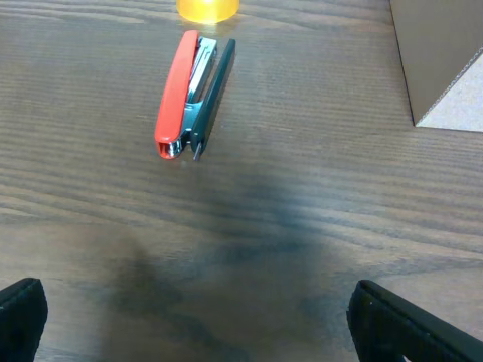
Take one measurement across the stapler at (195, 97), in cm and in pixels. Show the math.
Real span ≈ 3.7 cm
Edges: (165, 88), (218, 105)
Span in pixels = √((218 - 165)² + (105 - 88)²) = 56 px
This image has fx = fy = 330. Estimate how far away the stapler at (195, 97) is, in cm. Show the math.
Distance = focal length · real span / span in pixels = 330 · 3.7 / 56 = 21.8 cm
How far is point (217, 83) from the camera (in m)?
0.224
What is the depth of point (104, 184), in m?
0.204
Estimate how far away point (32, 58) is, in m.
0.261
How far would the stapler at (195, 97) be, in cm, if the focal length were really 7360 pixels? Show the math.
Distance = focal length · real span / span in pixels = 7360 · 3.7 / 56 = 486.3 cm
